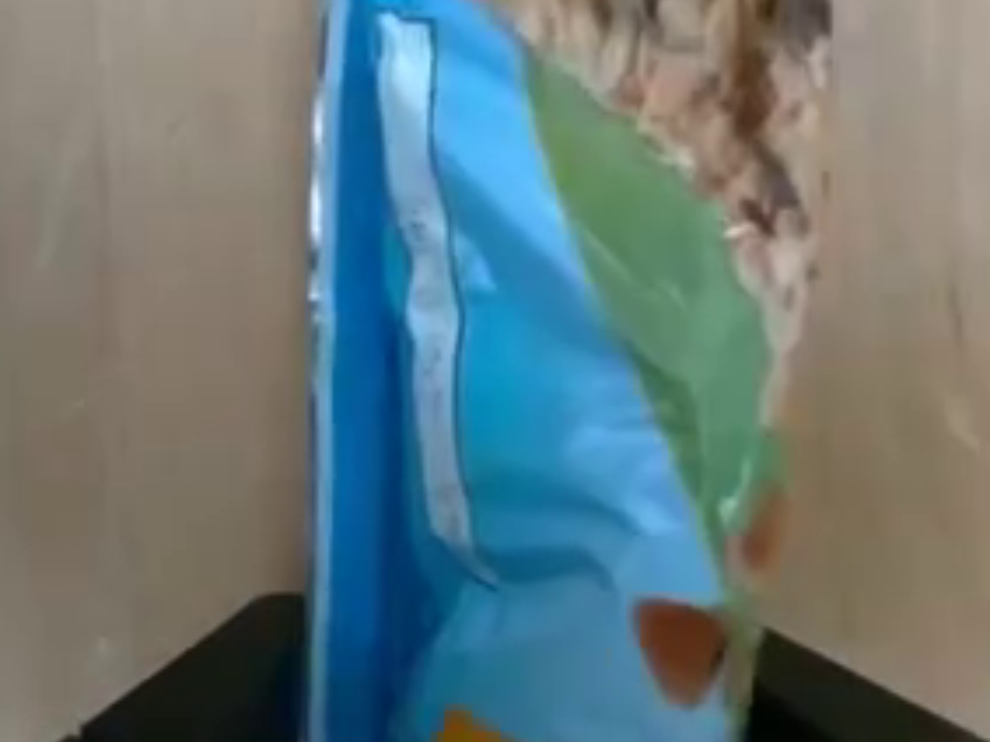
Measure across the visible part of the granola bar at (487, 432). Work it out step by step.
True size ≈ 3.1 cm
Opposite edges: (313, 422), (778, 451)
Size in the image = √((778 - 313)² + (451 - 422)²) = 466 px
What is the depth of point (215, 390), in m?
0.098
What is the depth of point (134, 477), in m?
0.099
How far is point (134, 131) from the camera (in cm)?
9.3
